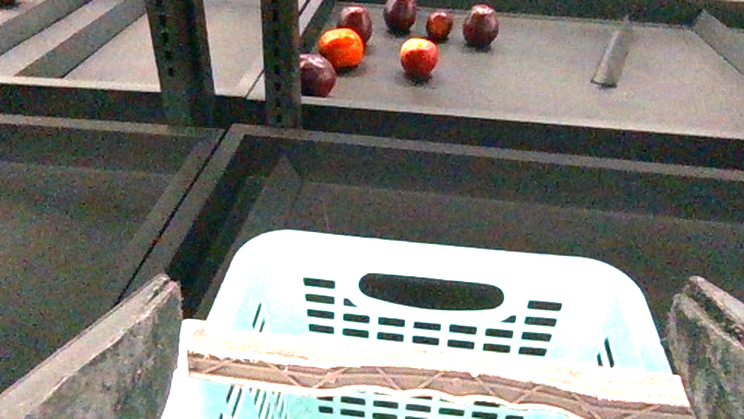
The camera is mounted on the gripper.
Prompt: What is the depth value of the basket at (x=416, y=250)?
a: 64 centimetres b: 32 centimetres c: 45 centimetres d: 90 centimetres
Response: c

